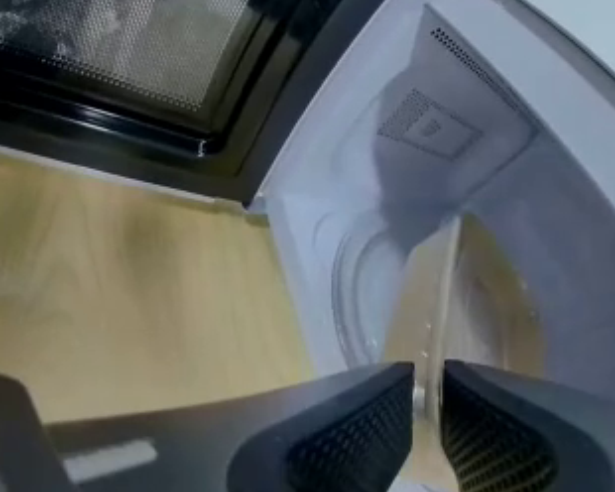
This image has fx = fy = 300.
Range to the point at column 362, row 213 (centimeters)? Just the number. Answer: 28.9
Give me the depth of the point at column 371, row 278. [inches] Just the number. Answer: 9.7
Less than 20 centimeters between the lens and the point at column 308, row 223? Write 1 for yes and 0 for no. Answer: 0
